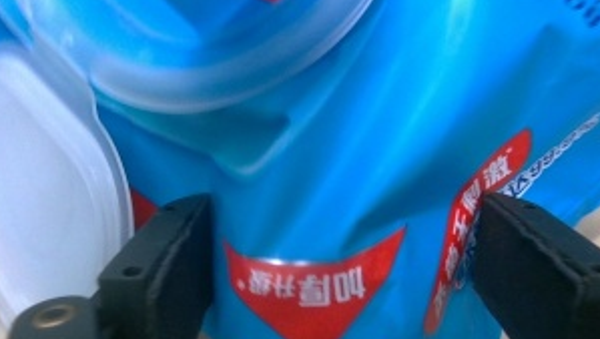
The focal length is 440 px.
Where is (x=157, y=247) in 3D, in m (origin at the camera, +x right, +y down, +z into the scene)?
(-0.025, 0.014, 0.075)

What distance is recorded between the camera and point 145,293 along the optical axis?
0.066m

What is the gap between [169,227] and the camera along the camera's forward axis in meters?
0.082

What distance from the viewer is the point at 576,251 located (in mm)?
70

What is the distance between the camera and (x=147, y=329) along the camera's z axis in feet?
0.216

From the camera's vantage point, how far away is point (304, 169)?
0.273 ft

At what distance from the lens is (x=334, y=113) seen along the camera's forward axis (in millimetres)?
83

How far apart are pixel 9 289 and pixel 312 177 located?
9.2 centimetres

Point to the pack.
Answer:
(360, 155)

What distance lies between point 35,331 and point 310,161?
52 millimetres

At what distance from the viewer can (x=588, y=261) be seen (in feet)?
0.220

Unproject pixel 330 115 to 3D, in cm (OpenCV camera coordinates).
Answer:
(0.6, -1.0, 8.3)

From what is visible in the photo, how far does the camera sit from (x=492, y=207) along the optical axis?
0.288 ft
